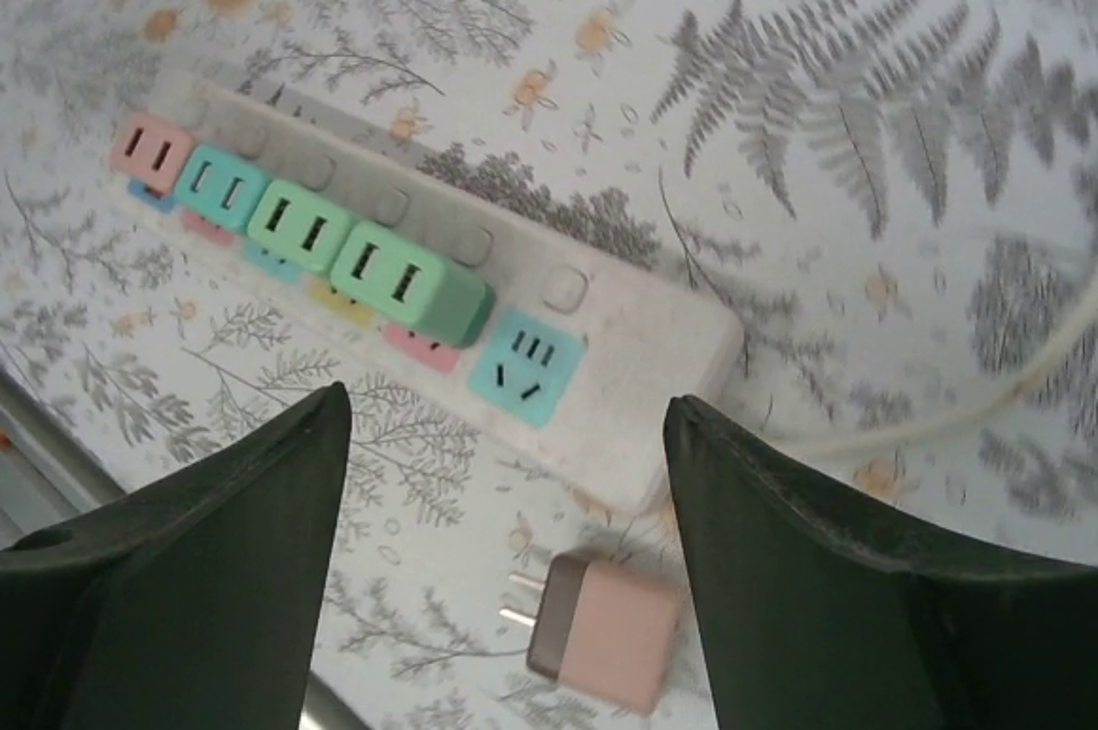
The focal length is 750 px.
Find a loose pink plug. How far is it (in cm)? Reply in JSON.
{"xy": [610, 630], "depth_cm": 24.3}
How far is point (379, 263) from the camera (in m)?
0.244
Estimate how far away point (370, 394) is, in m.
0.323
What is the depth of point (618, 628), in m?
0.242
